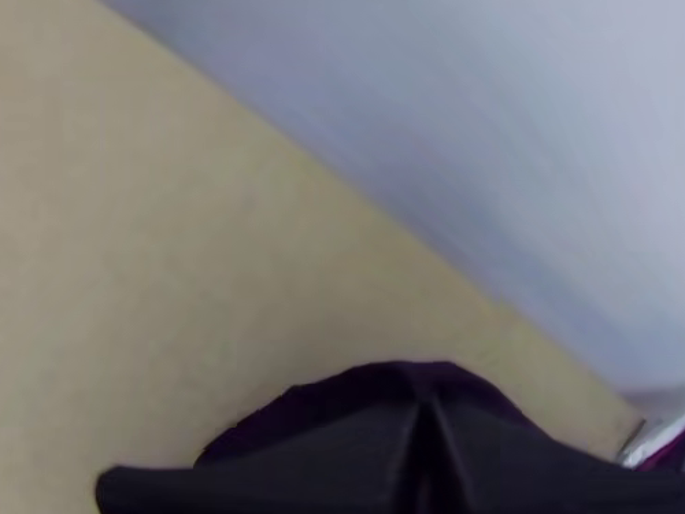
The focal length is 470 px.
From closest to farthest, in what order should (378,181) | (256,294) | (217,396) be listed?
(217,396) → (256,294) → (378,181)

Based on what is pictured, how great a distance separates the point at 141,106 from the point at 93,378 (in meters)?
0.191

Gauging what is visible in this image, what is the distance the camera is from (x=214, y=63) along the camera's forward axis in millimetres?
424

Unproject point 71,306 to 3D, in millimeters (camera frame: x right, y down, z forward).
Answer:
(-171, 28, 260)

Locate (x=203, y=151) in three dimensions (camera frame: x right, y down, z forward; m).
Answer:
(-0.105, -0.078, 0.336)

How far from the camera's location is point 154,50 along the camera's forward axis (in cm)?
32.8

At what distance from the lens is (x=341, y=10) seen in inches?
13.36

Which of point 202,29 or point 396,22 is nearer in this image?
point 396,22

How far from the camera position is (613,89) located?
1.014ft

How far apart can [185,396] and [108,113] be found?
7.97 inches

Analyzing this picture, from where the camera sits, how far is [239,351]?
31.5 centimetres

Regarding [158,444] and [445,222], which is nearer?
[158,444]

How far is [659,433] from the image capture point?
53.8cm

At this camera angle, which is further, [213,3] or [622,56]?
[213,3]

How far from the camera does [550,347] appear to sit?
1.689ft

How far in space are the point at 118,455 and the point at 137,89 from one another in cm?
25.0

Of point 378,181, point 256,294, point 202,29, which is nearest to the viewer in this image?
point 256,294

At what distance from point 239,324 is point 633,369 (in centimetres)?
68.6

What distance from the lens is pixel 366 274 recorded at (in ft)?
1.283

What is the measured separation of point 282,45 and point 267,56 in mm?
21

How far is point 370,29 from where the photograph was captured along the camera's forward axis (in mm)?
348

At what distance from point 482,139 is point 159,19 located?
331 mm

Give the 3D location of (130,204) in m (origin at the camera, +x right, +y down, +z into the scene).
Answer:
(-0.145, -0.036, 0.297)
